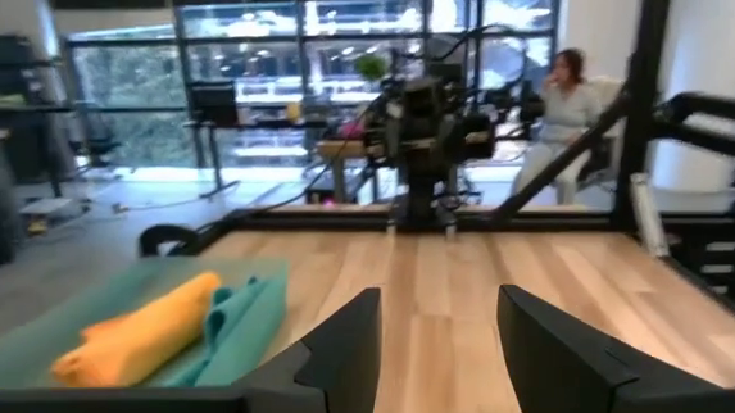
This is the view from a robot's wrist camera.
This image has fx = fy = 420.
1. Does the orange towel at (136, 341) stretch wider than 80mm?
no
2. Can you tell how far the orange towel at (136, 341) is from the camera (millimeters)? Roughly is fine.
371mm
